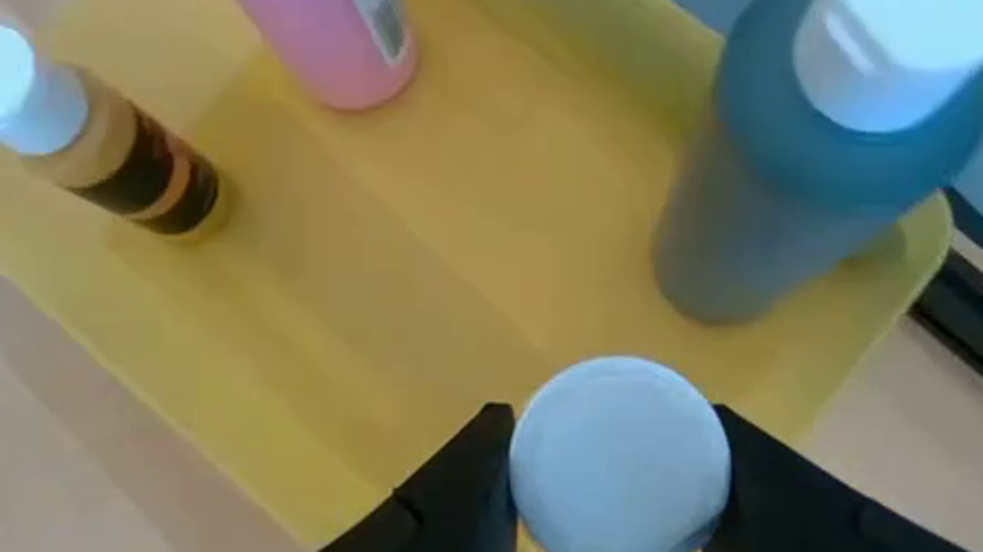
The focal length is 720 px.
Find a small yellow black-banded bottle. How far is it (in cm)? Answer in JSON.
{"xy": [25, 100], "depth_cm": 17.8}
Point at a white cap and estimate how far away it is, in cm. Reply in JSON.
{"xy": [913, 14], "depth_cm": 10.2}
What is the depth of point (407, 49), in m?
0.262
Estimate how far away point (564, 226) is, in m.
0.267
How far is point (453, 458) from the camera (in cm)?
8.3
